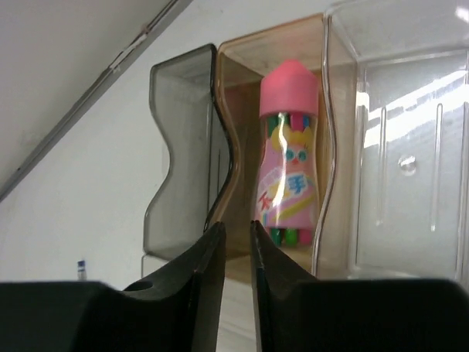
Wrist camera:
Quick one: lateral offset from the jaws to the pink bottle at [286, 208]?
(A) 30 millimetres to the right (B) 30 millimetres to the left
(A)
How far forward of the tool tip is the pink bottle, along the tool axis?
(A) 9 millimetres (B) 18 millimetres (C) 36 millimetres (D) 5 millimetres
(C)
